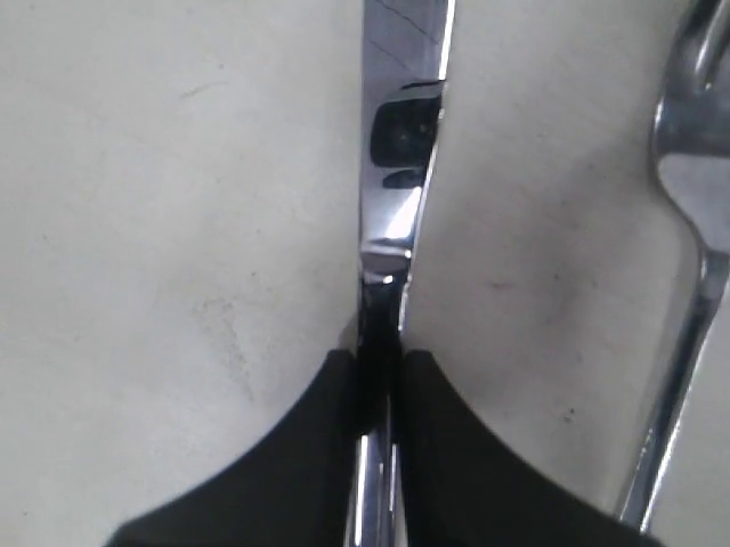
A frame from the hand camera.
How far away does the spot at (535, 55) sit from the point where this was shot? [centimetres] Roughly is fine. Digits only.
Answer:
11
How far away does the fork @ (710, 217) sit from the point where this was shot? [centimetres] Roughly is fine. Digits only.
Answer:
11
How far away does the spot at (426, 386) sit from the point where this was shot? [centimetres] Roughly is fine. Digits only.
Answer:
10
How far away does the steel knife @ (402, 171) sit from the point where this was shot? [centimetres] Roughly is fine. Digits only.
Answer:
11
